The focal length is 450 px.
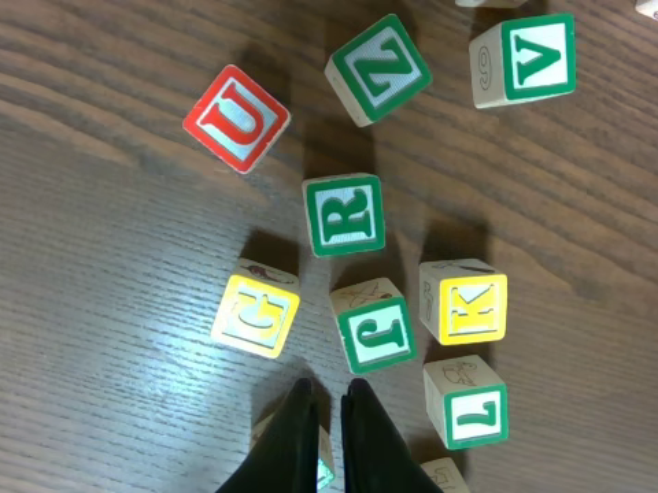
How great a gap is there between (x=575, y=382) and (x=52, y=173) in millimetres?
278

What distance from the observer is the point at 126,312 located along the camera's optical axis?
0.21m

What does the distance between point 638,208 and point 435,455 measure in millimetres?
165

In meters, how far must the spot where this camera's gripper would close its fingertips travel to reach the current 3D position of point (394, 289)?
0.11

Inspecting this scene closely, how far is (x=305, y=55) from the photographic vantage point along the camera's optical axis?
193mm

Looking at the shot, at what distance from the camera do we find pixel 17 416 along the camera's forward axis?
21.2 cm

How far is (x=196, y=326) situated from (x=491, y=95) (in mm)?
168

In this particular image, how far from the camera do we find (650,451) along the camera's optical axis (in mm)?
253

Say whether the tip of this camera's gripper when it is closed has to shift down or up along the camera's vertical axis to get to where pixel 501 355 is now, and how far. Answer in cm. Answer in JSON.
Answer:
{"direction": "down", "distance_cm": 2.3}

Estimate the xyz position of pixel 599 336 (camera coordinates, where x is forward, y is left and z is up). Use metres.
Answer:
(0.235, -0.144, -0.048)

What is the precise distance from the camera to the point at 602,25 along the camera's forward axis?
203 mm

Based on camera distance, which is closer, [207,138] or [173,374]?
[207,138]

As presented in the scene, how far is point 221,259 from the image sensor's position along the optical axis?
207 millimetres

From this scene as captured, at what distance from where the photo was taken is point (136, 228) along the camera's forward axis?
200 millimetres

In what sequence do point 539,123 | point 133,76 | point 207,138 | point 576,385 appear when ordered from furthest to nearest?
point 576,385 > point 539,123 > point 133,76 > point 207,138

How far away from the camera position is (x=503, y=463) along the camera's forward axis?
0.804 feet

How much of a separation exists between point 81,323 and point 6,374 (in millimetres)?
44

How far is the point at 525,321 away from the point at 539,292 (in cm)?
1.6

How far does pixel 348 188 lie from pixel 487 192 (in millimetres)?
78

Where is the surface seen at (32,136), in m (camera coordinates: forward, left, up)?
(0.188, 0.127, 0.047)

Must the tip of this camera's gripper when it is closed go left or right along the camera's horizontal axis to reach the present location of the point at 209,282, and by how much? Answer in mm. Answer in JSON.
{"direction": "left", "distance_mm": 55}

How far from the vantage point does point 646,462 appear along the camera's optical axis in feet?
0.83

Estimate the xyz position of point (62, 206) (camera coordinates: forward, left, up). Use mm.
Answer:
(195, 118, 18)

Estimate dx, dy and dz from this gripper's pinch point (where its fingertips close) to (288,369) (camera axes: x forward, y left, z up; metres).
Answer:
(0.126, 0.019, -0.027)

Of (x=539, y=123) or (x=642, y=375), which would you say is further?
(x=642, y=375)

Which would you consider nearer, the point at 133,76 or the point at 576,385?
the point at 133,76

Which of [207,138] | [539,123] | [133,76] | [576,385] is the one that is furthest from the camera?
[576,385]
